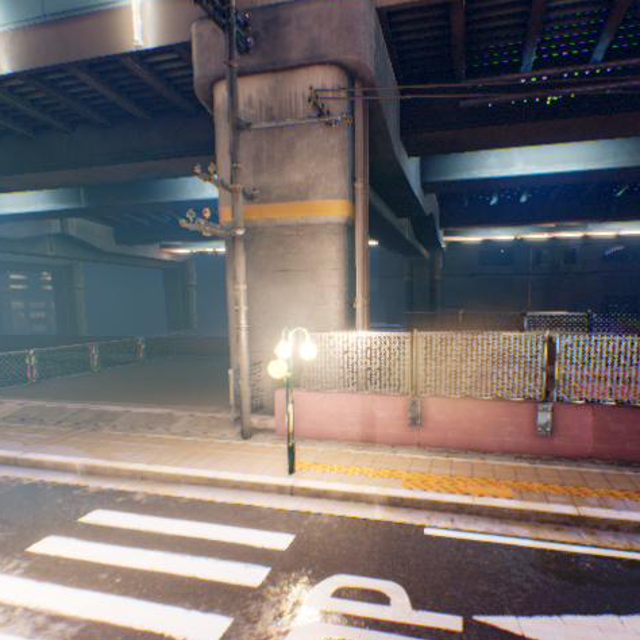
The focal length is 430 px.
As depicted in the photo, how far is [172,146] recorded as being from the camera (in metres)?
16.2

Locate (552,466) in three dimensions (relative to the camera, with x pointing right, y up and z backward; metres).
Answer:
(4.01, -2.52, -6.89)

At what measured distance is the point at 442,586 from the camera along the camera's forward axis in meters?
4.30

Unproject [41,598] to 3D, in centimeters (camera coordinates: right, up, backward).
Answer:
(-288, -293, -456)

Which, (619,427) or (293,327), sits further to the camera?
(293,327)

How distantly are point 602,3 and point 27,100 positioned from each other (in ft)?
55.8

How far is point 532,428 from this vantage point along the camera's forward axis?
7.35m

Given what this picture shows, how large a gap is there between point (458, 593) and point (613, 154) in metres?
18.0

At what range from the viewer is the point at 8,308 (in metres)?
65.9

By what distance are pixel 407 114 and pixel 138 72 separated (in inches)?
304

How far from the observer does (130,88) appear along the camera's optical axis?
1486 cm

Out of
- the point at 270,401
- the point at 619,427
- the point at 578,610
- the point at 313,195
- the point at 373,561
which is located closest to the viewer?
the point at 578,610

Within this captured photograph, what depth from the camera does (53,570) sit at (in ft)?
16.6

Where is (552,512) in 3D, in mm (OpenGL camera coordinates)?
(3166, -2609, -5380)

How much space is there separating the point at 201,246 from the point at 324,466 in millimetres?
36980

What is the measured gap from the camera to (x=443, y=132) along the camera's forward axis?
13.2m

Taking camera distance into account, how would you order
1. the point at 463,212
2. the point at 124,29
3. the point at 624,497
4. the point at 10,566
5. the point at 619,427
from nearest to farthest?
the point at 10,566 < the point at 624,497 < the point at 619,427 < the point at 124,29 < the point at 463,212

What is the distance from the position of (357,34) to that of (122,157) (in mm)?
10704

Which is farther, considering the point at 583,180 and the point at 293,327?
the point at 583,180

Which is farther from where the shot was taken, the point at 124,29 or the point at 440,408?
the point at 124,29

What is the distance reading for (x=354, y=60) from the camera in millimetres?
9654

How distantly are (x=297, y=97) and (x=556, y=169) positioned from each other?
11.9m

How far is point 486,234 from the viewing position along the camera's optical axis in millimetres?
33107
